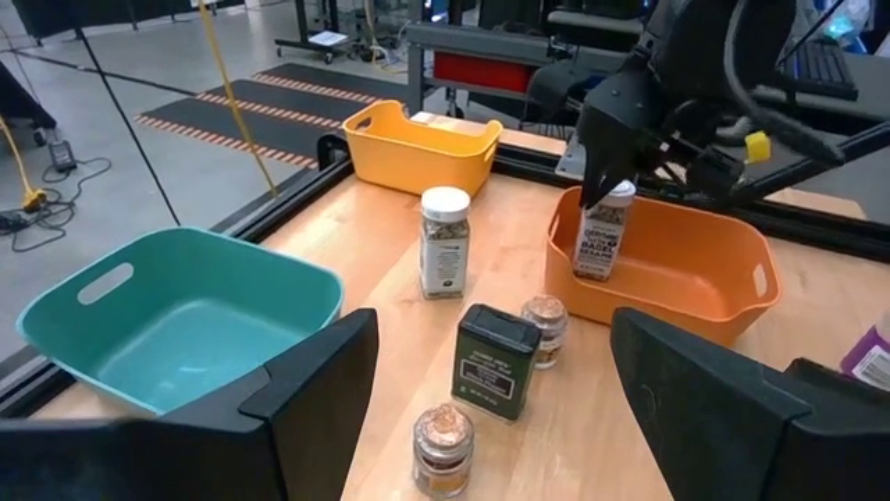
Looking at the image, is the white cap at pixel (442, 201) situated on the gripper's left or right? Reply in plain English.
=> Looks like left.
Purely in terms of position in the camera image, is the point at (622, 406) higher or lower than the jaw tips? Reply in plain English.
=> The point at (622, 406) is lower in the camera image.
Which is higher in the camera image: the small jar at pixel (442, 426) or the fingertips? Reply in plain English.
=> The fingertips are higher in the camera image.
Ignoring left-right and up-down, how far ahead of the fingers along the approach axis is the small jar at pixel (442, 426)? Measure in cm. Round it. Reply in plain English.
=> It's 13 cm.
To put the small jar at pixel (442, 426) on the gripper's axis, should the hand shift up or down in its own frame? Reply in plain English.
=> Go down.
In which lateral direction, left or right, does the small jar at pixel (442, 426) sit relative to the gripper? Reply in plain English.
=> The answer is left.
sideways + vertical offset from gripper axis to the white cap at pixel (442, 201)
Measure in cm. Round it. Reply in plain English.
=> Shift 2 cm left and 4 cm down.
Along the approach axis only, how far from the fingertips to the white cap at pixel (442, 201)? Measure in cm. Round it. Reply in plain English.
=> Approximately 31 cm.
